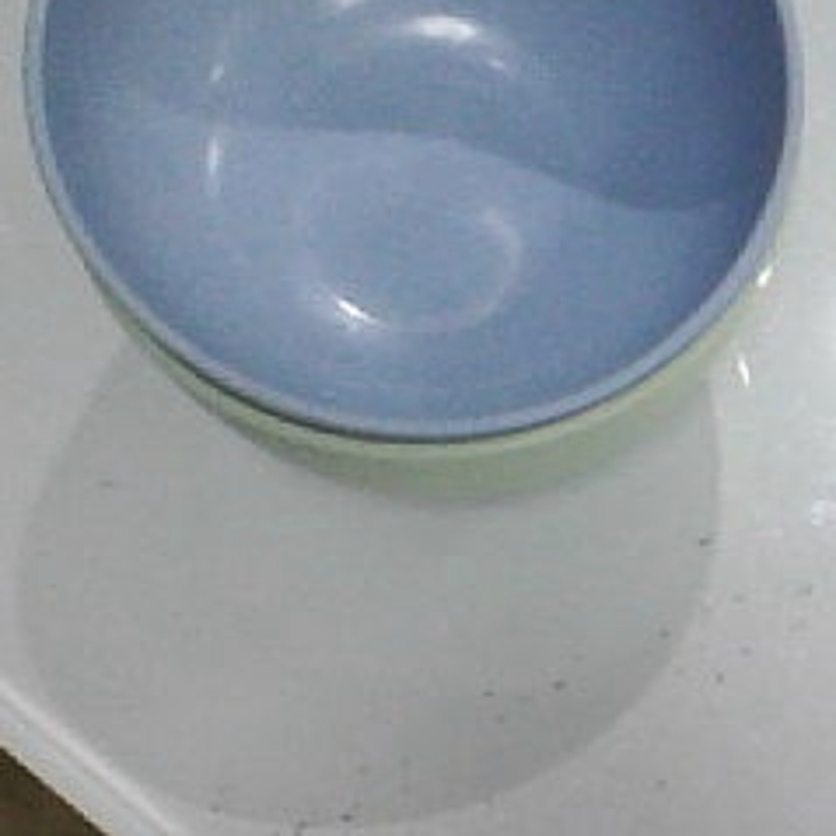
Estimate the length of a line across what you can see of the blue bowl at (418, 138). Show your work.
Physical size ≈ 12.9 cm
Edges: (36, 148), (788, 148)
Apparent size = 788 - 36 = 752 px
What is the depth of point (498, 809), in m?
0.33
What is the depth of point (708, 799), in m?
0.33
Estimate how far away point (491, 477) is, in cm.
31.4
